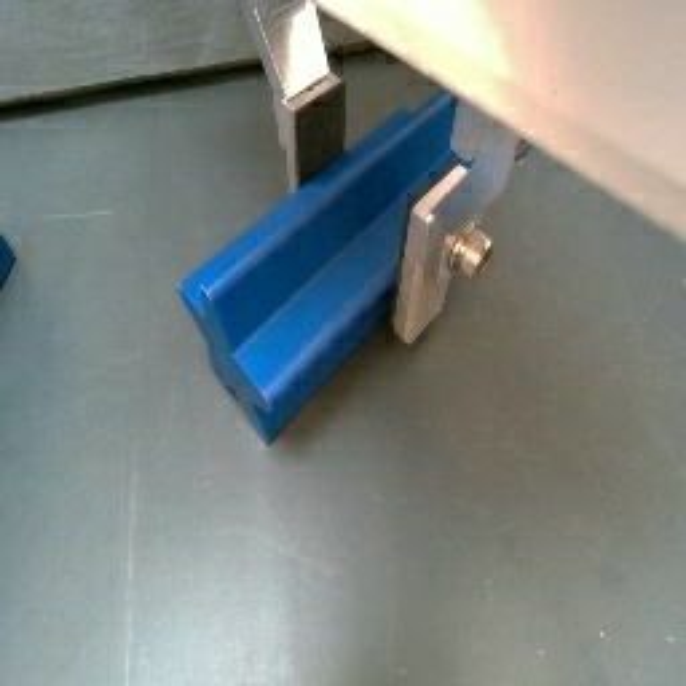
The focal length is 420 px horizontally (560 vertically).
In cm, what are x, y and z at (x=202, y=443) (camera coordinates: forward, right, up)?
(12.8, -4.1, -2.2)

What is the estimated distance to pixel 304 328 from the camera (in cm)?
12.1

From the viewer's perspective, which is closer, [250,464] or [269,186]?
[250,464]

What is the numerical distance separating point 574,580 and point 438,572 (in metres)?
0.035

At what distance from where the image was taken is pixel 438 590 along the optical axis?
0.354 ft

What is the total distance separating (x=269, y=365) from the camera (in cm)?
11.4

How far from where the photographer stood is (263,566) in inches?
4.40

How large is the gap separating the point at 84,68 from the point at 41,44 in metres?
0.020

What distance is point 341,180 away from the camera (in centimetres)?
13.3

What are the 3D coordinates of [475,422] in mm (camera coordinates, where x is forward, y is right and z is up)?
(130, 44, -18)

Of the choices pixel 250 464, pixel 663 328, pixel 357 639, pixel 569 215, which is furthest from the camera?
pixel 569 215

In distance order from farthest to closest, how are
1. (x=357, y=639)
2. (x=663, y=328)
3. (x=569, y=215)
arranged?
1. (x=569, y=215)
2. (x=663, y=328)
3. (x=357, y=639)

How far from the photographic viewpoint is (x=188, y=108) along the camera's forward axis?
0.215m

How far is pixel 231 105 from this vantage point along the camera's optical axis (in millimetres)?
215

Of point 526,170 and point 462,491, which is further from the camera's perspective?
point 526,170

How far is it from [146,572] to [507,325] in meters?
0.128

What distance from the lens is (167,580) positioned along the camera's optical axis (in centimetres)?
11.0

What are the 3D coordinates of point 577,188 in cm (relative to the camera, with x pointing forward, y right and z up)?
(18.1, 10.5, 5.1)

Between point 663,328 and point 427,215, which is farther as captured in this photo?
point 663,328

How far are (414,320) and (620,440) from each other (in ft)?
0.224

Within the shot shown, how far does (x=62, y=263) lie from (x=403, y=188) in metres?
0.135

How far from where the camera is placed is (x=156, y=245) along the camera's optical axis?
6.66 inches

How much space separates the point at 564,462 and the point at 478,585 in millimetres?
40
